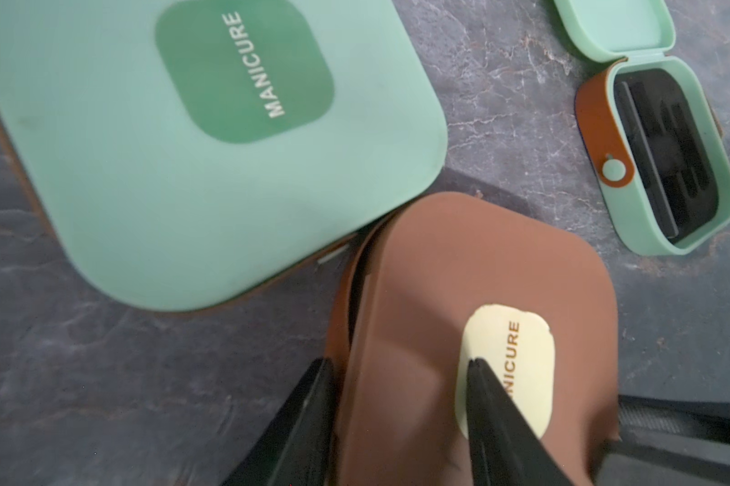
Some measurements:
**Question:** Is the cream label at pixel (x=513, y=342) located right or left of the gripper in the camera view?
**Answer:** Right

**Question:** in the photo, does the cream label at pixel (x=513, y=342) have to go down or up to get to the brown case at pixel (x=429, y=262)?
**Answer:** Up

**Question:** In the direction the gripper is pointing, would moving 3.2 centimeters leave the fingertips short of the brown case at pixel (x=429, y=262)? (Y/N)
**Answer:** N

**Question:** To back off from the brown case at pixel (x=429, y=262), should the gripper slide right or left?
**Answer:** Left

